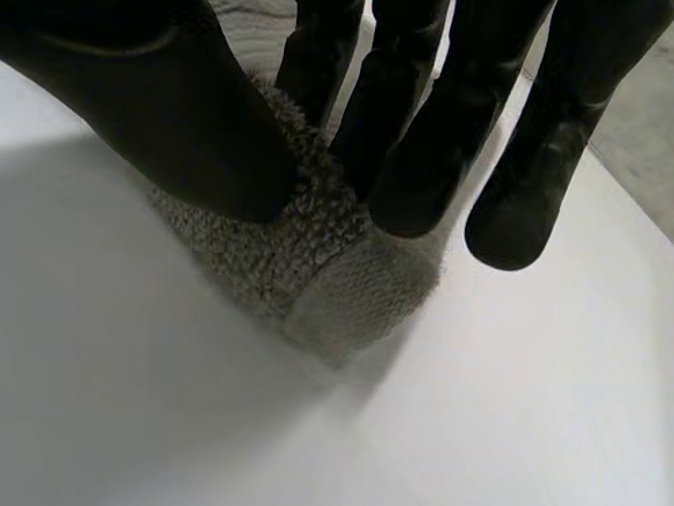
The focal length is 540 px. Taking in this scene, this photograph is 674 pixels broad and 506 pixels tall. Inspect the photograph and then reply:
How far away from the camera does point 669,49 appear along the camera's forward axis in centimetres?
51.8

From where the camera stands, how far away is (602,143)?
0.57 m

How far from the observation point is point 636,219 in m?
0.52

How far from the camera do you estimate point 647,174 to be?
56.5cm

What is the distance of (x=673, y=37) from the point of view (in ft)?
1.69

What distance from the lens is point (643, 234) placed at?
0.51m

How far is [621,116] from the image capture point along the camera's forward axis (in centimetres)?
55.7
